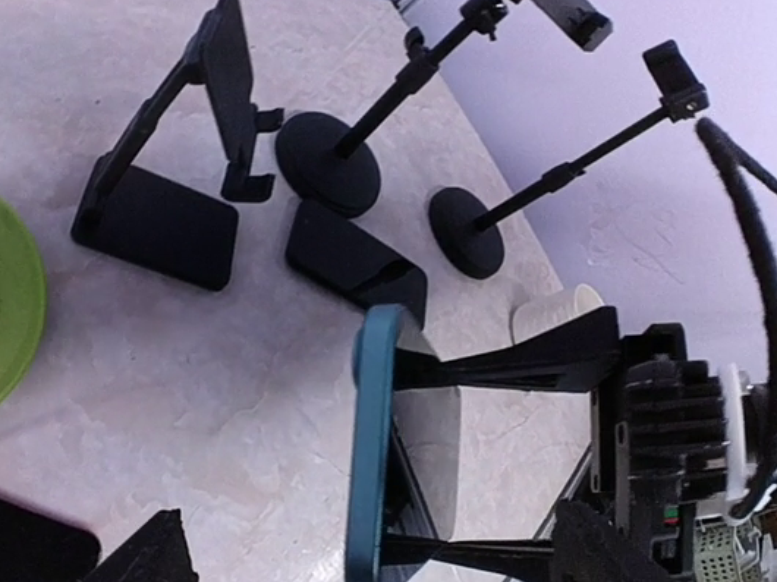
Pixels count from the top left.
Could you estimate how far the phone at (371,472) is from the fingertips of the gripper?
1.5 cm
